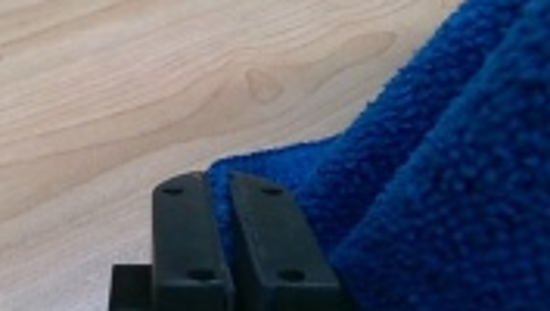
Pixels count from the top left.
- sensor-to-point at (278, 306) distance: 79 millimeters.
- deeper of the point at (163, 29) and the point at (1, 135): The point at (163, 29).
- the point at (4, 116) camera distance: 184 millimeters.
